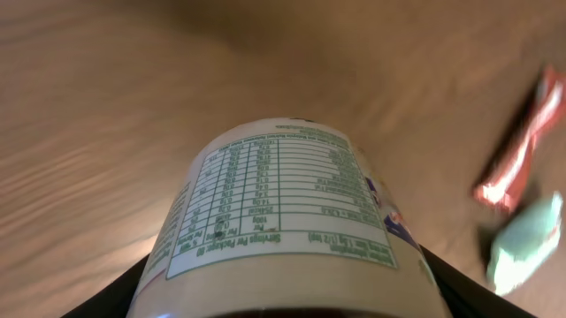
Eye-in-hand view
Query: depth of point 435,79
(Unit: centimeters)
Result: Close to 30.6 centimeters.
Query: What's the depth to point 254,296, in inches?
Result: Its depth is about 1.9 inches.
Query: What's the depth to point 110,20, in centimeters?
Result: 21.7 centimeters, roughly.
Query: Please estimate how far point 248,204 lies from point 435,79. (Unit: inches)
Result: Looks like 12.4 inches.
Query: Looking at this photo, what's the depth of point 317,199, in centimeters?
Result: 6.3 centimeters, roughly.
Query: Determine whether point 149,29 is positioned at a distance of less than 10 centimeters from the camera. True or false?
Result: false
